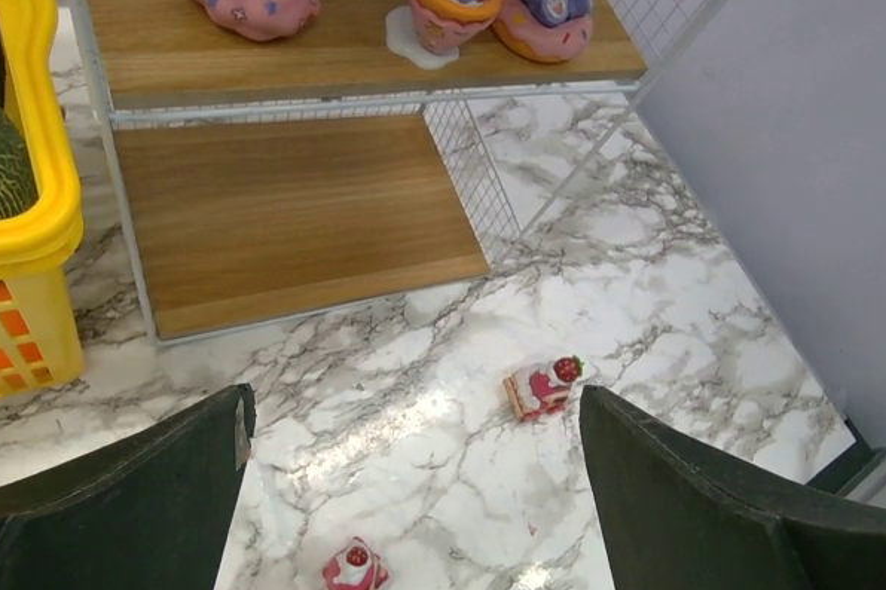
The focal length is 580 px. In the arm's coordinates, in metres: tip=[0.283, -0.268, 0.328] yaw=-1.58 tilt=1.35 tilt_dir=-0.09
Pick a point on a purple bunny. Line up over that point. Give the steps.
Purple bunny: at (552, 3)
Going straight down, the gripper lands at: (282, 537)
Gap right in the picture: about 0.074 m
Gap up in the picture: about 0.224 m
Picture right, in the arm's axes = (cos(yaw), sin(yaw)) = (cos(-1.58), sin(-1.58)) = (-0.009, -1.000)
Picture up, in the arm's axes = (-sin(yaw), cos(yaw)) = (1.000, -0.009)
Move = gap right * picture right + gap up * picture up = 0.074 * (-0.009, -1.000) + 0.224 * (1.000, -0.009) = (0.223, -0.076) m
New position = tip + move = (0.283, -0.268) + (0.223, -0.076) = (0.506, -0.344) m
Distance to move = sqrt(0.223^2 + (-0.076)^2) = 0.236 m
Lined up already (within 0.02 m)? 0.236 >= 0.02, so no
